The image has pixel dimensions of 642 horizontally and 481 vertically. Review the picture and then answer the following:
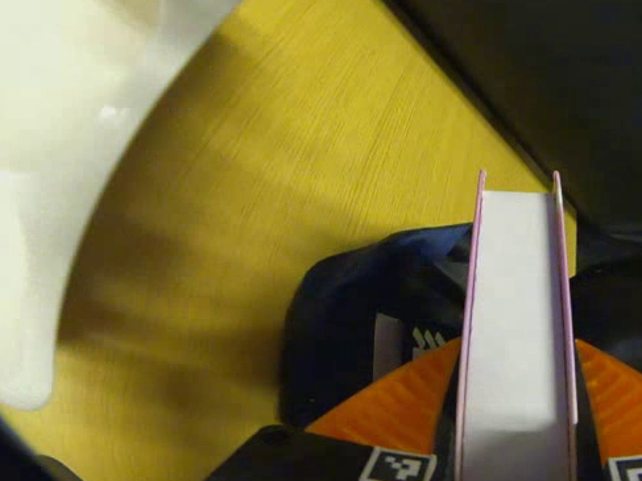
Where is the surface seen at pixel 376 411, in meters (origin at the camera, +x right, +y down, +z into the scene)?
(0.010, 0.052, 0.106)

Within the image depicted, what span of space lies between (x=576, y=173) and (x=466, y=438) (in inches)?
19.62

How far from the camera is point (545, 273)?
121 millimetres

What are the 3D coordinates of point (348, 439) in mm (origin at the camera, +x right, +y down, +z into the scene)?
(1, 54, 95)

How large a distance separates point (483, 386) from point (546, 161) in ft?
1.558

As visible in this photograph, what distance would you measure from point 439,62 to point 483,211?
0.347 meters

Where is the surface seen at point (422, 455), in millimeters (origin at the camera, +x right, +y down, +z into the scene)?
(15, 54, 81)

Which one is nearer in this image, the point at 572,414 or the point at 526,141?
the point at 572,414

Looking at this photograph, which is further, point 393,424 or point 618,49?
point 618,49

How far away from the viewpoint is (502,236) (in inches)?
5.37

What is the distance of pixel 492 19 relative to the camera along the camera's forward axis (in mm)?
294

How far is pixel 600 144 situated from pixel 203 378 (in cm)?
47.9

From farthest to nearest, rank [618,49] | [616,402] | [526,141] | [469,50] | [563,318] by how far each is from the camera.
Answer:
[526,141] > [469,50] > [618,49] > [563,318] > [616,402]

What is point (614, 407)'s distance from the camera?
0.272 feet

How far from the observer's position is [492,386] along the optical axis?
10.4 cm

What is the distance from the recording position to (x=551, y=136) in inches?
16.49

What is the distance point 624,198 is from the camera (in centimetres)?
47.2

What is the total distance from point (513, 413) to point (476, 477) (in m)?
0.023

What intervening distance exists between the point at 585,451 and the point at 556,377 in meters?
0.030

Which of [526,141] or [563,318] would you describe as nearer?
[563,318]

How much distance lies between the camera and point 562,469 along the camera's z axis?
8.1cm

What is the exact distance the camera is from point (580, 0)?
23.0 cm

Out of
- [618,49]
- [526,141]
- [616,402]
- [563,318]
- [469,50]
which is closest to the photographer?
[616,402]
